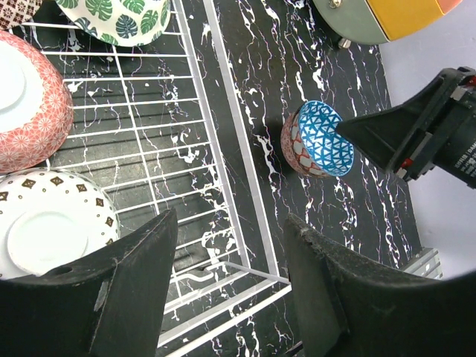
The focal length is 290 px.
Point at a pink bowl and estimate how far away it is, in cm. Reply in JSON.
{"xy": [39, 107], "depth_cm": 21.6}
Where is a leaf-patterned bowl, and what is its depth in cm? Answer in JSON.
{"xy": [121, 22], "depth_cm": 27.7}
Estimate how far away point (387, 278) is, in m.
0.067
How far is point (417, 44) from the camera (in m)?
0.639
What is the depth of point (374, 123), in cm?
29.0
